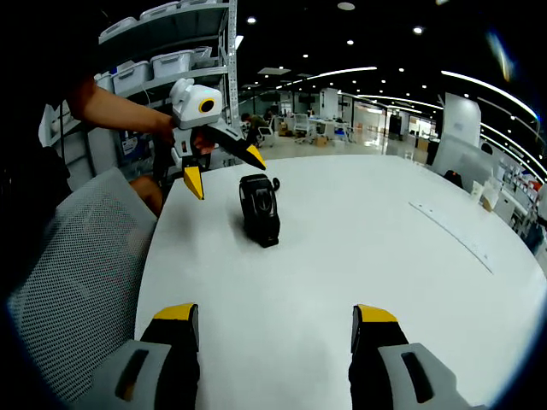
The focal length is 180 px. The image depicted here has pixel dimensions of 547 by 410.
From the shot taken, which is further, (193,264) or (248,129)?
(248,129)

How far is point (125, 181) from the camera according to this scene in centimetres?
28.0

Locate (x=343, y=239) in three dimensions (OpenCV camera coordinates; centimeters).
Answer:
(10.3, 3.3, 26.4)

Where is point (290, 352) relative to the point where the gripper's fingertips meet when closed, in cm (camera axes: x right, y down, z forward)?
(0.9, 6.1, 0.6)

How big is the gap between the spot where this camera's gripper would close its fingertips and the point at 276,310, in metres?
0.057

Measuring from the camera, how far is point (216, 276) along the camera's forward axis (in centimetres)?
21.0

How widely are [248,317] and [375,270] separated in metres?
0.170

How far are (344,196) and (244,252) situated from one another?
0.258 m

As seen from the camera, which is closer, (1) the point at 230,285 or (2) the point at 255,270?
(1) the point at 230,285

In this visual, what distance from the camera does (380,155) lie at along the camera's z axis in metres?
0.805

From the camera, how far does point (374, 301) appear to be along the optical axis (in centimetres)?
17.0

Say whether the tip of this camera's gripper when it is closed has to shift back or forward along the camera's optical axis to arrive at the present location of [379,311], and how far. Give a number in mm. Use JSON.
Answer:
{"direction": "back", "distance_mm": 47}

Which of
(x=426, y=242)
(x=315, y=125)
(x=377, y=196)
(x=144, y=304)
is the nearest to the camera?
(x=144, y=304)

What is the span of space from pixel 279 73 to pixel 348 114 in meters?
2.445

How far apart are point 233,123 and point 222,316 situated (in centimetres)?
99.1

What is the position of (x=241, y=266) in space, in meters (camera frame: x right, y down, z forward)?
(-0.045, 0.062, 0.225)

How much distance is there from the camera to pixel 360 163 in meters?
0.631

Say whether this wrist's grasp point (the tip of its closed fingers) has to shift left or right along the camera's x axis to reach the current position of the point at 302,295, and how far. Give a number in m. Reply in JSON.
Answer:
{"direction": "right", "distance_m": 0.026}

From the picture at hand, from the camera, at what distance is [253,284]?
0.656 ft

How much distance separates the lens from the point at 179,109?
0.213 metres

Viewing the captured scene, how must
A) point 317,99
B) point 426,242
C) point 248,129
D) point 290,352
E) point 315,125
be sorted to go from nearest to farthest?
point 290,352 < point 426,242 < point 248,129 < point 315,125 < point 317,99

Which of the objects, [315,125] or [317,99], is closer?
[315,125]

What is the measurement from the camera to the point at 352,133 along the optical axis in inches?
169.23

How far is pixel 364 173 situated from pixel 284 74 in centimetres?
507.2

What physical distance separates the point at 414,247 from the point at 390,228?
0.202ft

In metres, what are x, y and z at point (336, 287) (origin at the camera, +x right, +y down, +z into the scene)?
(0.070, 0.081, 0.192)

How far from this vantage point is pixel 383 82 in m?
3.325
